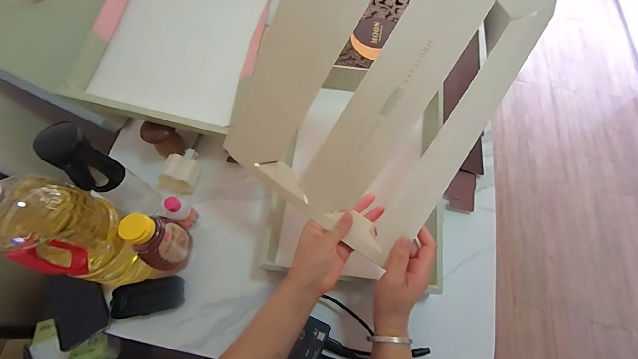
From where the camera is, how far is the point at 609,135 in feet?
4.912

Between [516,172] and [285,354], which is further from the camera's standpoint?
[516,172]

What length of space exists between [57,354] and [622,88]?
8.327 ft

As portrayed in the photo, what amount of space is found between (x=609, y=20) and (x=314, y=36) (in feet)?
8.042

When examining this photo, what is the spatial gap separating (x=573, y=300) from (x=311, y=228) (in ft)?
4.340

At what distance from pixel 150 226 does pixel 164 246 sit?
0.050m

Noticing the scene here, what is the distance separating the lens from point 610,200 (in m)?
1.365

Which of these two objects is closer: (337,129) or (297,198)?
(337,129)

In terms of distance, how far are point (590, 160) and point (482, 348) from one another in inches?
56.68

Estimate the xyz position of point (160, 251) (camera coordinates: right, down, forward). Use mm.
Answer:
(-236, 107, 458)

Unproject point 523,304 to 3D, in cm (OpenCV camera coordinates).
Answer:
(79.5, 48.7, 119.9)

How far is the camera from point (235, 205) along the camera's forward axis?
1.959 ft

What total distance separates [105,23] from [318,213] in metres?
0.569

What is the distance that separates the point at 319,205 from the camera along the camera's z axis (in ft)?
1.385

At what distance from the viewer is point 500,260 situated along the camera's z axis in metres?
1.276

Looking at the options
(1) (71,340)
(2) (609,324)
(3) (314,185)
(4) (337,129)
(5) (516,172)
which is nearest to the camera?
(4) (337,129)

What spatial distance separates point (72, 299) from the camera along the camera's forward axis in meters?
0.505

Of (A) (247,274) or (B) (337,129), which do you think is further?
(A) (247,274)

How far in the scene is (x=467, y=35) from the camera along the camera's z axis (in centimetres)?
33.9

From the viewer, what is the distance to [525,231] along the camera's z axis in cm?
131.9

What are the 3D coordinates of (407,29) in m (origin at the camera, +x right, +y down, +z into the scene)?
(0.095, -0.160, 0.328)

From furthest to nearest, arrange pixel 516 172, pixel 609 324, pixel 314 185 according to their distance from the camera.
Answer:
pixel 516 172 > pixel 609 324 > pixel 314 185

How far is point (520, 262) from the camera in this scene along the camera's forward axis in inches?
49.82
